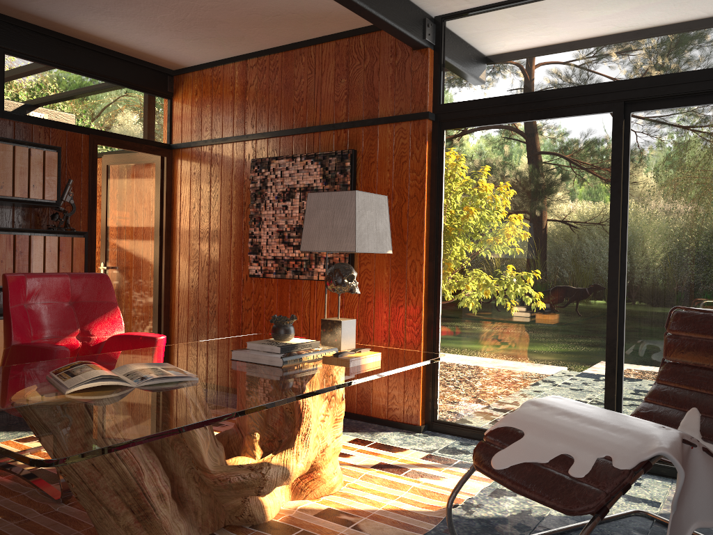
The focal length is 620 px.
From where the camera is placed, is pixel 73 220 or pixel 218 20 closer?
pixel 218 20

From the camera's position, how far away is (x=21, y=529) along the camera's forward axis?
235 centimetres

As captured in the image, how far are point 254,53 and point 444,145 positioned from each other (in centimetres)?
172

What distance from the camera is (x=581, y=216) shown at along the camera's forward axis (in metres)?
3.36

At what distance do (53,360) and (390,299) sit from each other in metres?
2.07

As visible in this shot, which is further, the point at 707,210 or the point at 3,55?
the point at 3,55

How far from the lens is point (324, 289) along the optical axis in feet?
13.9

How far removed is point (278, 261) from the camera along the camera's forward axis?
14.4ft

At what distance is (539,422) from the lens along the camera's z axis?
2177mm

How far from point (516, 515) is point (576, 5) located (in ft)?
8.66

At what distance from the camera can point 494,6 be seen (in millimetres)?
3620

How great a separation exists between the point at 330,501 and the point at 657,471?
1.70 meters

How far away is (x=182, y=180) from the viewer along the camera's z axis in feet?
16.6

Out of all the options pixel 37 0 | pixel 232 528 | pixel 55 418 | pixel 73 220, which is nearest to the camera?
pixel 55 418

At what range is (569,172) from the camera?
3.39 m

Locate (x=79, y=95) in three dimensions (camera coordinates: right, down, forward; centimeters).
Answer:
(-200, -124, 445)

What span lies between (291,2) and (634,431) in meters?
2.99

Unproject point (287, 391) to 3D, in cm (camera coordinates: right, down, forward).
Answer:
(-22, 40, 198)

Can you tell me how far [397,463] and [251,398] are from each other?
62.3 inches

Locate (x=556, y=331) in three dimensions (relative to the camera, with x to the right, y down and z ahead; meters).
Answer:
(1.11, 0.35, 3.43)

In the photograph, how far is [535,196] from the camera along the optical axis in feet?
11.5

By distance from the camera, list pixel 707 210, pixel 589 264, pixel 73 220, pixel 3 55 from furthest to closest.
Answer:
1. pixel 73 220
2. pixel 3 55
3. pixel 589 264
4. pixel 707 210

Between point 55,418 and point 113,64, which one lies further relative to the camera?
point 113,64
